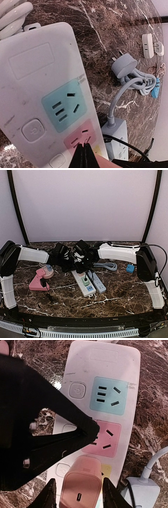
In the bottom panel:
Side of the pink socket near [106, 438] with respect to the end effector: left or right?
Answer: right
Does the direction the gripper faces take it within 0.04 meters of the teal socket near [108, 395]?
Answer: nope
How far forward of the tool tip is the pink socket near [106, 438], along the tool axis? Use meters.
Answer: 0.037
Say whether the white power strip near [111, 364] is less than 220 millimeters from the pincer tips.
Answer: yep
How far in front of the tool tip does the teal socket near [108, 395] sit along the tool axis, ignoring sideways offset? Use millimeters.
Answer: 54
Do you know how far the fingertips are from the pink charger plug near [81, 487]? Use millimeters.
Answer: 15
